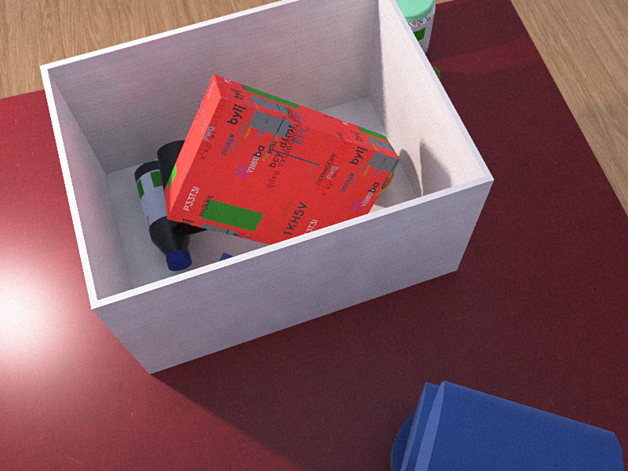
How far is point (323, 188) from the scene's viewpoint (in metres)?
0.77

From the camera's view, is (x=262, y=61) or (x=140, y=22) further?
(x=140, y=22)

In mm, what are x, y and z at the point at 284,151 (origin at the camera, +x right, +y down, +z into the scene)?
(-31, -90, 726)

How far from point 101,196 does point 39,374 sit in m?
0.23

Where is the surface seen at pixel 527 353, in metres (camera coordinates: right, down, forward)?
(0.256, 0.141, 0.811)

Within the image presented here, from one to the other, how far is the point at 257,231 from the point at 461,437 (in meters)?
0.41

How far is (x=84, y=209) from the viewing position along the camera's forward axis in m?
0.69

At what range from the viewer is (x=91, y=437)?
0.78m

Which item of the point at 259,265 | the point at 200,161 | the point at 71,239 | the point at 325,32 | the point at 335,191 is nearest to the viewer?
the point at 259,265

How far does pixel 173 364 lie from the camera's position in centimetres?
80.9

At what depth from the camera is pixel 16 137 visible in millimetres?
969

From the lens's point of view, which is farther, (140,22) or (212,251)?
(140,22)

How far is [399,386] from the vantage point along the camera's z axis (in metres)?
0.80

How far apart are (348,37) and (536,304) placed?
1.344 ft

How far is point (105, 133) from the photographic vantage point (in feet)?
2.83

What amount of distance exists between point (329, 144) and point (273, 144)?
0.203ft

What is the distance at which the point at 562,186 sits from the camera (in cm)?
91.4
